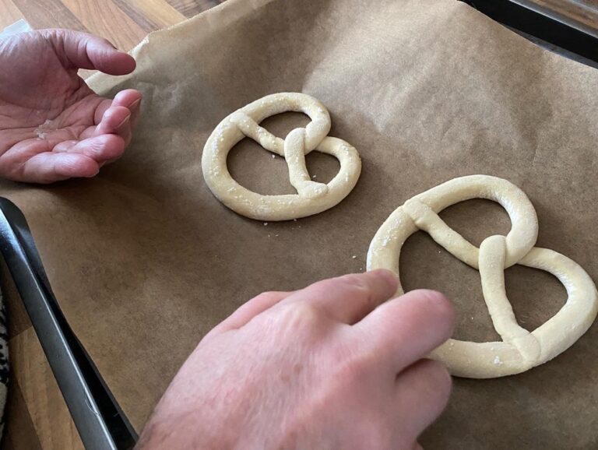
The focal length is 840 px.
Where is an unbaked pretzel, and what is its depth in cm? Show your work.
Position in the image: (492, 276)
Edge pixels: (420, 194), (561, 351)
Apparent span = sqrt((561 - 420)**2 + (351 - 194)**2) = 211 px
Actual span ~ 13.6 cm
Depth = focal length * actual span / apparent span = 840 * 13.6 / 211 = 54.1 cm
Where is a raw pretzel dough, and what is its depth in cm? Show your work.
Position in the image: (284, 149)
Edge pixels: (203, 153), (360, 166)
Apparent span = sqrt((360 - 203)**2 + (166 - 153)**2) = 158 px
Actual span ~ 11.5 cm
Depth = focal length * actual span / apparent span = 840 * 11.5 / 158 = 61.1 cm
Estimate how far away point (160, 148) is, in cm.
63.2
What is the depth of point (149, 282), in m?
0.55
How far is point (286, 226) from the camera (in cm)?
58.4
